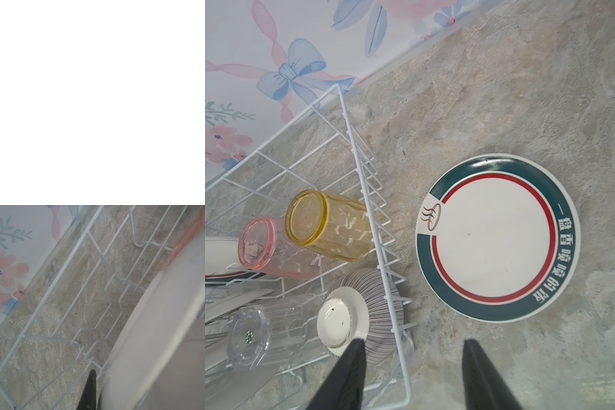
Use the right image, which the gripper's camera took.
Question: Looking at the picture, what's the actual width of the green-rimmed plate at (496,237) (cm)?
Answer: approx. 17.9 centimeters

